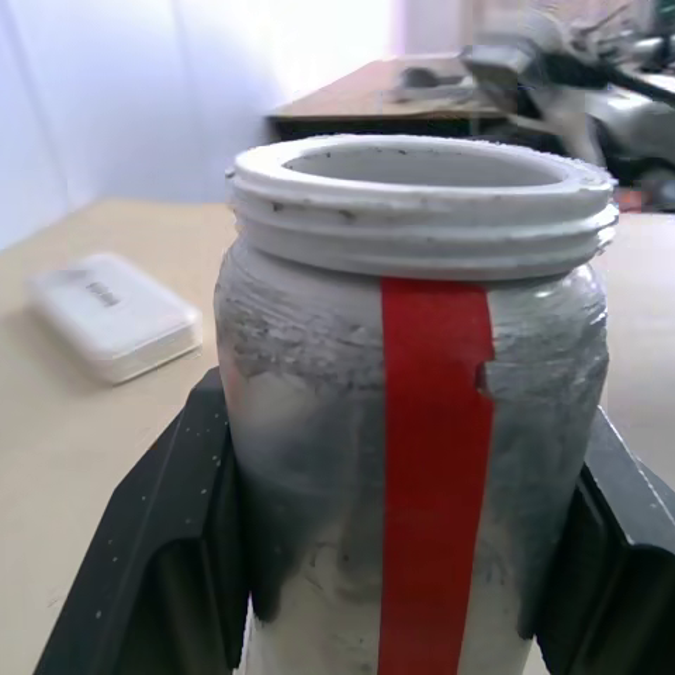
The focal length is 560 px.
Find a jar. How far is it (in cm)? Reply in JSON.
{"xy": [416, 407], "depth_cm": 5.4}
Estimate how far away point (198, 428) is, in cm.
6.9
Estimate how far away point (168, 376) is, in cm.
41.2
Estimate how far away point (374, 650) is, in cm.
6.6
